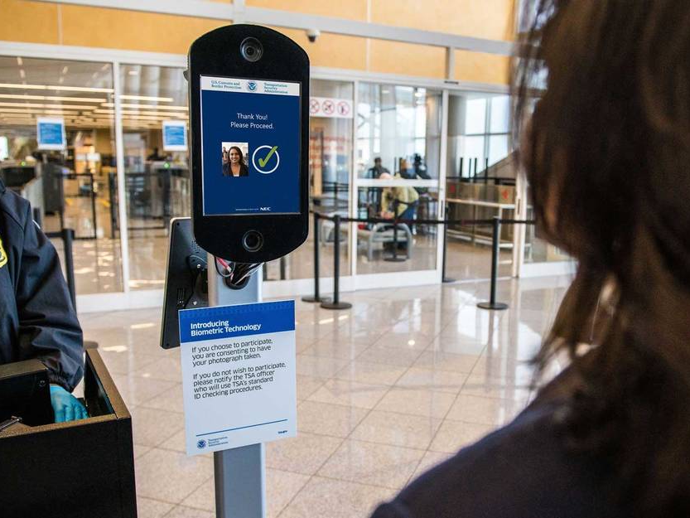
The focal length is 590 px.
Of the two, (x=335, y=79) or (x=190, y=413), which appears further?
(x=335, y=79)

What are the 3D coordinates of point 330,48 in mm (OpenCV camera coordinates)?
(-163, -2449, 6920)

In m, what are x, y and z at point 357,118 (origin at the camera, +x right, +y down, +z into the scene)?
(0.15, -1.68, 7.07)

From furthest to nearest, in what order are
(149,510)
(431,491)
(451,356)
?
(451,356)
(149,510)
(431,491)

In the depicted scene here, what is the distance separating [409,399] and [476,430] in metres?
0.57

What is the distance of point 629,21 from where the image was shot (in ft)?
1.42

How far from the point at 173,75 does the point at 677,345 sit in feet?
21.4

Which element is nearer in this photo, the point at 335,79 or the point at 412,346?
the point at 412,346

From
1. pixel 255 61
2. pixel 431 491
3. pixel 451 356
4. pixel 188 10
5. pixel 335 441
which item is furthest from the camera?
pixel 188 10

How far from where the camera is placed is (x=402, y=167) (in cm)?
751

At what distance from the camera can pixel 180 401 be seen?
3.82 meters

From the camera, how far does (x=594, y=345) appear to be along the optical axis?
53 centimetres

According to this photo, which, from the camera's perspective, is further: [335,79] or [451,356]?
[335,79]

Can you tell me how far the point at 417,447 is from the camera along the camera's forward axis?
3.24 meters

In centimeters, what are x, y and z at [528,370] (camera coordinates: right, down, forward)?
(19, 12, 63)

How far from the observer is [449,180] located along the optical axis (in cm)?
851

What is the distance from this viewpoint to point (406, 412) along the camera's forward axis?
3695 millimetres

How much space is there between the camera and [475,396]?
395 cm

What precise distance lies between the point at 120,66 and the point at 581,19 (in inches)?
249

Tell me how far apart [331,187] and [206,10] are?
7.78ft

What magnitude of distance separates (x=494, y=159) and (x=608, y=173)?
29.0 feet

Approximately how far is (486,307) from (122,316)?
377 cm

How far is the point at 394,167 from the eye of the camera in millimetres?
7464
